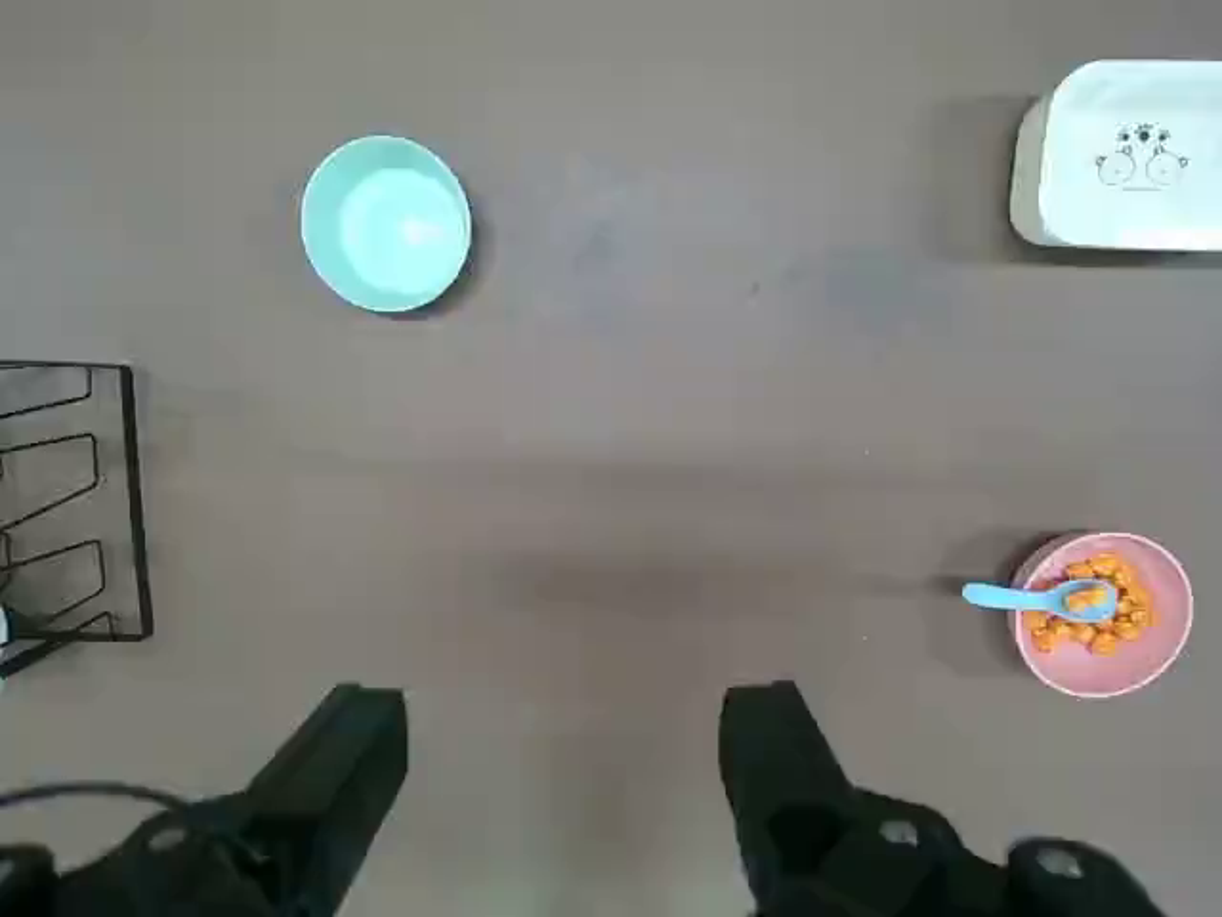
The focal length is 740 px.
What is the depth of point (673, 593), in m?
0.616
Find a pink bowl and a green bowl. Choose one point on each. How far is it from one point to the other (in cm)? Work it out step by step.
Pink bowl: pixel (1152, 665), depth: about 57.5 cm
Green bowl: pixel (386, 224), depth: about 55.6 cm
Difference across the image: about 68.5 cm
Depth difference = 57.5 - 55.6 = 1.9 cm
Total distance = sqrt(difference across the image^2 + depth difference^2) = sqrt(68.5^2 + 1.9^2) = 68.5 cm
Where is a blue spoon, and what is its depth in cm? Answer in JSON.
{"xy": [1030, 597], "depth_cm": 55.7}
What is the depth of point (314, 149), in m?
0.547
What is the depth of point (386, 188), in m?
0.550
